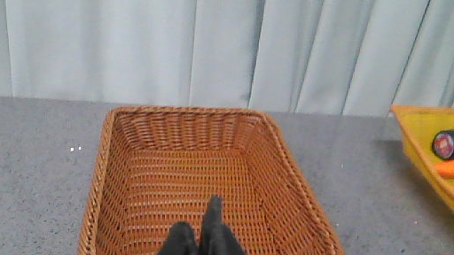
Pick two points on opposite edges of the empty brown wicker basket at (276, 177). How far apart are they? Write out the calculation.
Real span ≈ 24.5 cm
Edge pixels: (87, 200), (312, 192)
Span in the image = √((312 - 87)² + (200 - 192)²) = 225 px
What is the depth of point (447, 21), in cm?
77.9
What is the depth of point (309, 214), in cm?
46.0
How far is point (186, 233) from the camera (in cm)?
11.6
